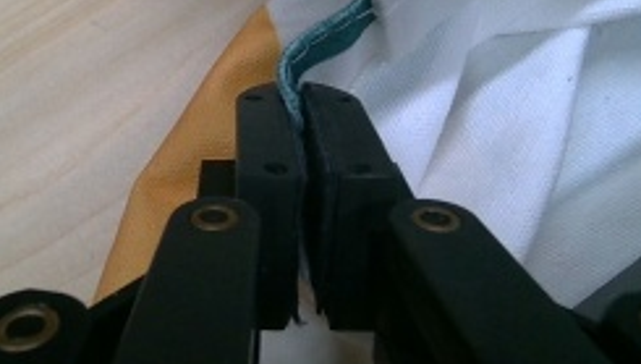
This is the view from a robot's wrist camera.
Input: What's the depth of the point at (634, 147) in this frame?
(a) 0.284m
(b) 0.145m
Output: b
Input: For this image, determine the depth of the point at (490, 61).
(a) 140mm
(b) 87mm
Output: a
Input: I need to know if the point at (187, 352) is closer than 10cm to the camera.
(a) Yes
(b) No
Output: a
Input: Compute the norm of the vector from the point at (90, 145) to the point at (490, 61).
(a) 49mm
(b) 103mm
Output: b
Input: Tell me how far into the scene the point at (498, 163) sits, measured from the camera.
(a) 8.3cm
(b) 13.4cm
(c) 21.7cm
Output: b
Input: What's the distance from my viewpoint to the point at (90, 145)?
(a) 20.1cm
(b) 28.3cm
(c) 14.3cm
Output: c
